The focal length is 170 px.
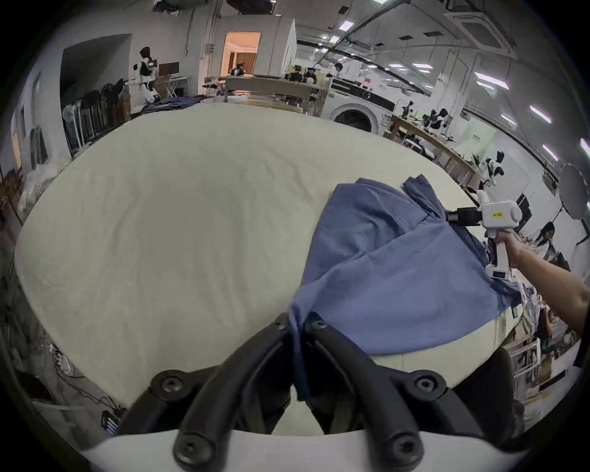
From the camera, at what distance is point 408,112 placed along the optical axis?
4272 mm

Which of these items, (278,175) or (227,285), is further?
(278,175)

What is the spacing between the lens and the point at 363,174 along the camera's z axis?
40.1 cm

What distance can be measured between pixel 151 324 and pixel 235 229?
5.72 inches

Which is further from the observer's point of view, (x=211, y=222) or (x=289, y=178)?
(x=289, y=178)

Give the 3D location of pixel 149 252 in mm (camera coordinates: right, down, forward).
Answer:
(-170, 18, 157)

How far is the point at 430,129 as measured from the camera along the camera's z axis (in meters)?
2.83

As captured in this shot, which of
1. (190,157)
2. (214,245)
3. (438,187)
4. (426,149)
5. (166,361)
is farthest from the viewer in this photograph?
(426,149)

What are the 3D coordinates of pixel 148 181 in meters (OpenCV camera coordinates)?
(-0.257, -0.097, 0.226)

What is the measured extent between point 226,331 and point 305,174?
0.29 metres

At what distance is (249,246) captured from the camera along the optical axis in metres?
0.20

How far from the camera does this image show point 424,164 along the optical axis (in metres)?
0.80

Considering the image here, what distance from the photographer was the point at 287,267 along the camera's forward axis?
19.0cm

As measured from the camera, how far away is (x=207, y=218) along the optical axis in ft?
0.68

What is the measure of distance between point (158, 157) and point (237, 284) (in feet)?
1.12

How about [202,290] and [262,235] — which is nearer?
[202,290]

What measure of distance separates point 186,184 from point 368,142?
2.423 feet

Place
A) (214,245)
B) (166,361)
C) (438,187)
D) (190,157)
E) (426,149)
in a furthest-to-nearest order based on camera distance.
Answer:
(426,149) → (438,187) → (190,157) → (214,245) → (166,361)

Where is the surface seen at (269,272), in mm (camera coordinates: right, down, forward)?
(-27, 38, 182)

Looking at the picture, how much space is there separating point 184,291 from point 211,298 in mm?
30

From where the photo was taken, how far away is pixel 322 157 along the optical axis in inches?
16.14

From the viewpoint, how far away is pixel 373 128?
1.24m

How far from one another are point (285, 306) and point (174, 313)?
4.30 inches
